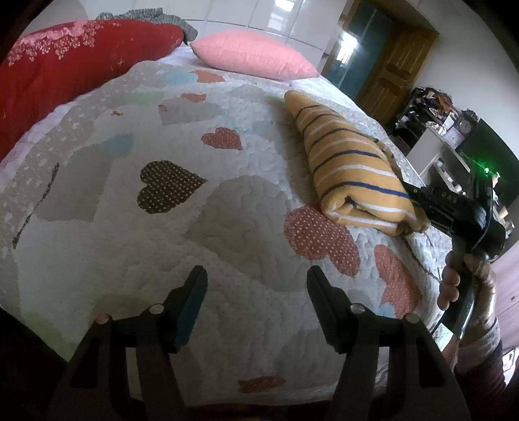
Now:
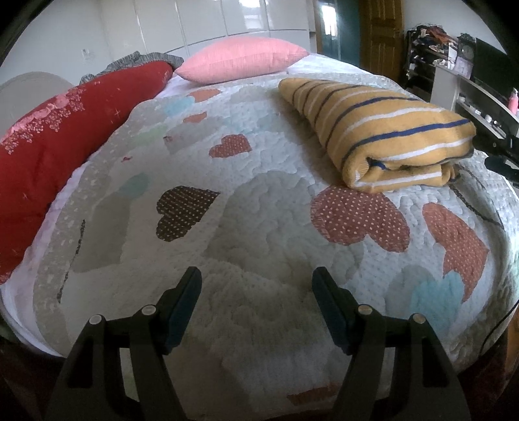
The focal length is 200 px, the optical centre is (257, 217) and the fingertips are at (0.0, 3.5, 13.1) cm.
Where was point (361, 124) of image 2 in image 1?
[355, 168]
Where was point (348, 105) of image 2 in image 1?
[350, 147]
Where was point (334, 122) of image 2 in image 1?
[331, 155]
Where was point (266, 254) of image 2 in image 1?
[241, 250]
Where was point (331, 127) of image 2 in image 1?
[327, 157]
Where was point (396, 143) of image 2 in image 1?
[375, 196]
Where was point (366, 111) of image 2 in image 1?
[363, 160]
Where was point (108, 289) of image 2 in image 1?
[74, 247]
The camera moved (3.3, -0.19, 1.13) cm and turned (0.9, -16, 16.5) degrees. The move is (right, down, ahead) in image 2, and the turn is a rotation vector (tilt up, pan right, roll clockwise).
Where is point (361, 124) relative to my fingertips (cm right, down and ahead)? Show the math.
In image 1: (355, 168)
Lens distortion: too large to triangulate
Depth by eye ≈ 14.7 cm
Right of the camera ≈ 9.3 cm
Down from the camera ≈ -8.3 cm
Offset = (right, down, depth) - fingertips = (9.3, -8.3, 14.7) - (0.0, 3.5, 13.1) = (9.3, -11.8, 1.6) cm
Is that point where the fingertips would close? no
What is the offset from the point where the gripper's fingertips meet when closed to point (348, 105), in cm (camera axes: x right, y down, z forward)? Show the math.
In image 1: (350, 147)
Lens distortion: too large to triangulate
Depth by eye ≈ 15.8 cm
Right of the camera ≈ 8.9 cm
Down from the camera ≈ -11.0 cm
Offset = (right, down, depth) - fingertips = (8.9, -11.0, 15.8) - (0.0, 3.5, 13.1) = (8.9, -14.5, 2.7) cm
Is that point where the fingertips would close? no
